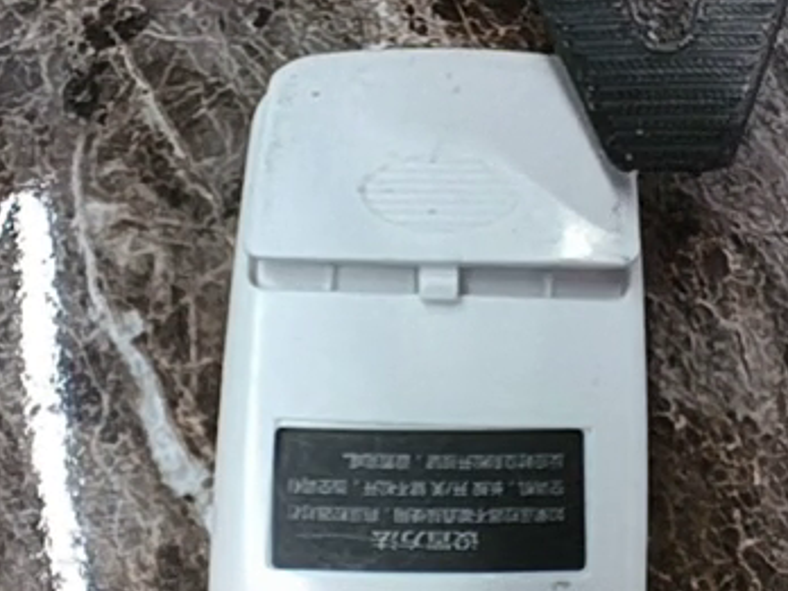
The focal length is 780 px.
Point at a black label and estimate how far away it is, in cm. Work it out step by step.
Pixel: (365, 499)
Edges: (275, 499), (583, 502)
Size in pixels = √((583 − 275)² + (502 − 499)²) = 308 px
Actual size ≈ 3.6 cm
Depth = focal length × actual size / size in pixels = 780 × 3.6 / 308 = 9.1 cm
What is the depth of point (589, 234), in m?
0.096
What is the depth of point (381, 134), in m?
0.101
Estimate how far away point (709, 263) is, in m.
0.134
